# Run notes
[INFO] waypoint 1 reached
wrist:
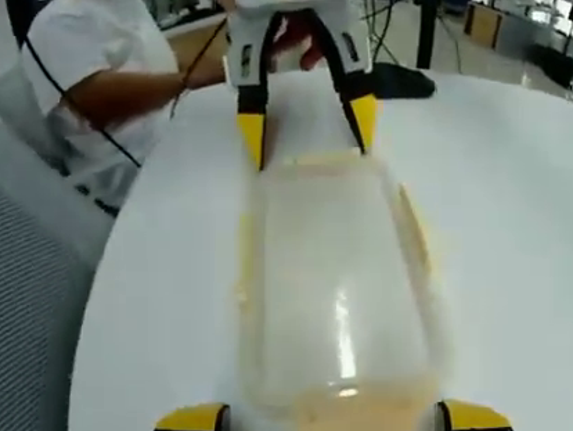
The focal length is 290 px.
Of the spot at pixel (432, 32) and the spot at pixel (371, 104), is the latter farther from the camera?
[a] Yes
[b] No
b
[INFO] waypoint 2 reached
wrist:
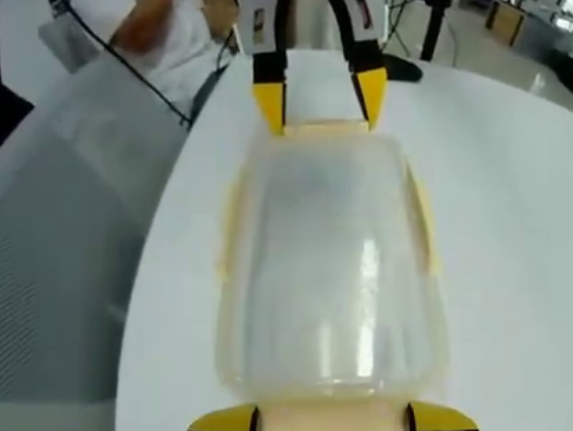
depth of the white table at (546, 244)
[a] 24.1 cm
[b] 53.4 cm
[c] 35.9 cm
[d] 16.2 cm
a
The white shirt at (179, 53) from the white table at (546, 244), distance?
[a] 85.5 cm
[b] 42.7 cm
a
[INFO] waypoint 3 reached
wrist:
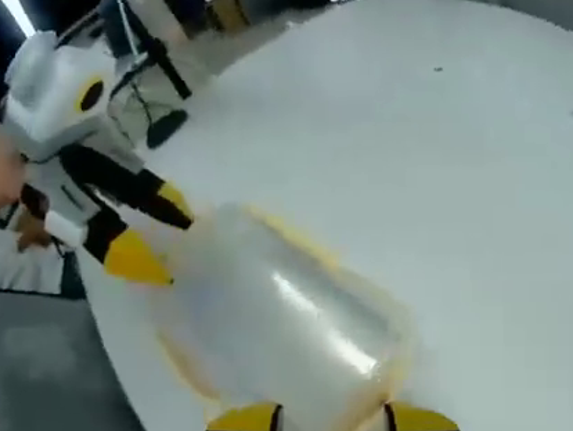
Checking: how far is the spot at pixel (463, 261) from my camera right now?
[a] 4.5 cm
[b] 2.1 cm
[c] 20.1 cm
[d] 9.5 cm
c
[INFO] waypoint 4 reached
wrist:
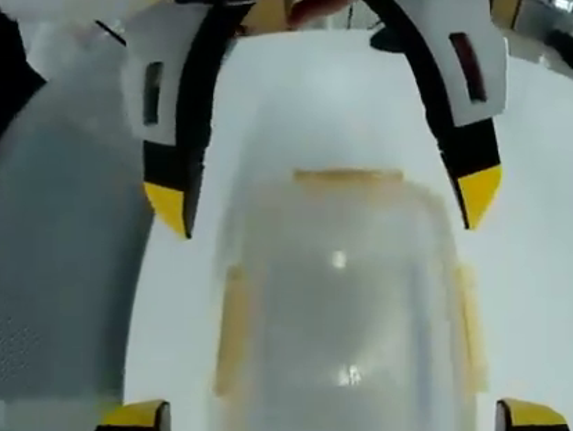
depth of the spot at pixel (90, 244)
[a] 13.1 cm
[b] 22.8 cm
b
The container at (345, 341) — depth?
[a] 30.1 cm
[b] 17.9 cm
b
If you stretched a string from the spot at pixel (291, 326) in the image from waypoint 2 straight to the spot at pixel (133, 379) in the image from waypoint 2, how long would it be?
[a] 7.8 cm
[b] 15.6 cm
b
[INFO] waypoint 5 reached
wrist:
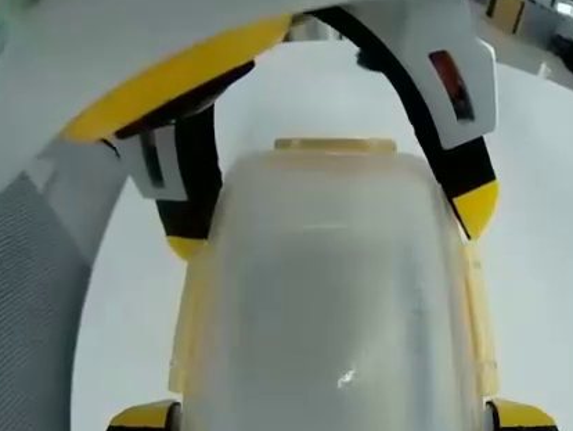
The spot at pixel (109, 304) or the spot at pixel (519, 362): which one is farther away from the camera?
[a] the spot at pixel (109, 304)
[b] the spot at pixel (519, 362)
a
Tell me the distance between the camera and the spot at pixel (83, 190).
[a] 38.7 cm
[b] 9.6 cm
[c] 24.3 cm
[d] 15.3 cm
c
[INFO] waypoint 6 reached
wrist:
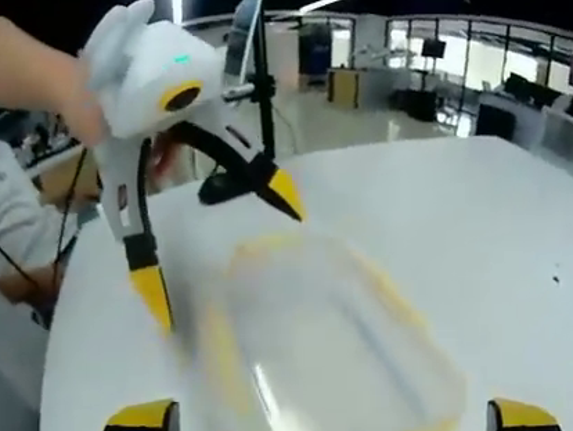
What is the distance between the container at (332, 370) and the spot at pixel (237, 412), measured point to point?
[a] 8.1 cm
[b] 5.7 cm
a
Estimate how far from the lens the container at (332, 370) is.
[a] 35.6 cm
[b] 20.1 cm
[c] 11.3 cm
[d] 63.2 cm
b
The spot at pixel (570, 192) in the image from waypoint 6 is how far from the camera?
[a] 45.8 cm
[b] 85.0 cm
a
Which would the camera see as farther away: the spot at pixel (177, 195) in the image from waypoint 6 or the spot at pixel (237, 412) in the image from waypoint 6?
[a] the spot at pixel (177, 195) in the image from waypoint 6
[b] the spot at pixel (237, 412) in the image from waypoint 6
a
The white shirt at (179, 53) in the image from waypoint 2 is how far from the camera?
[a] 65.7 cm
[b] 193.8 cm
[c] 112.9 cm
a
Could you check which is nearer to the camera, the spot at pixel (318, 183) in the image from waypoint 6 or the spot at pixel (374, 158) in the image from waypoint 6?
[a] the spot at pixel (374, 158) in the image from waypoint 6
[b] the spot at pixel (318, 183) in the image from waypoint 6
b
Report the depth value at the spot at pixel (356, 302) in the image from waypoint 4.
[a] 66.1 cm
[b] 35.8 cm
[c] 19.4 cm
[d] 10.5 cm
c
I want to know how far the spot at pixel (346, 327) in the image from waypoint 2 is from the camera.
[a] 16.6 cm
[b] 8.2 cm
a
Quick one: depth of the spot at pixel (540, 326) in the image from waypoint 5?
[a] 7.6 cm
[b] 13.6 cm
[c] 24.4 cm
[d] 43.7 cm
b
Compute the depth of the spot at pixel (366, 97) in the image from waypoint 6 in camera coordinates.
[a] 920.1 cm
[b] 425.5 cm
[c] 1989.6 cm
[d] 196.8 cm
b
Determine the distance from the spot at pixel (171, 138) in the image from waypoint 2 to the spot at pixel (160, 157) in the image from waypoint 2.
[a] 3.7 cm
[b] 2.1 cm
a
